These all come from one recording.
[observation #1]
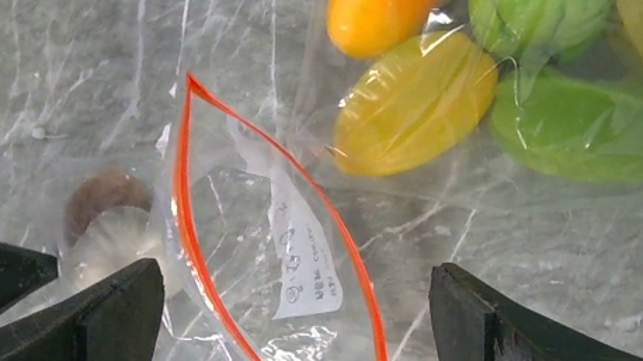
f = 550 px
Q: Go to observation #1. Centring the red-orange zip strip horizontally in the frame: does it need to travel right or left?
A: right
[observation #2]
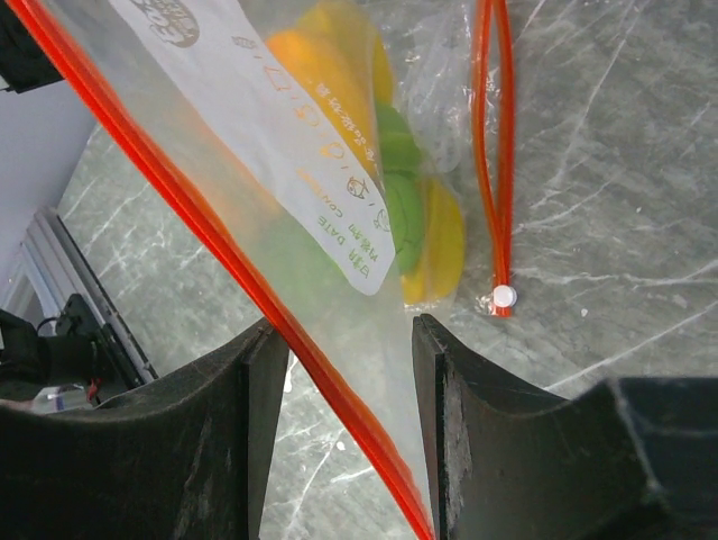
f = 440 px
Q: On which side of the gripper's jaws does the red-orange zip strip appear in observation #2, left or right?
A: right
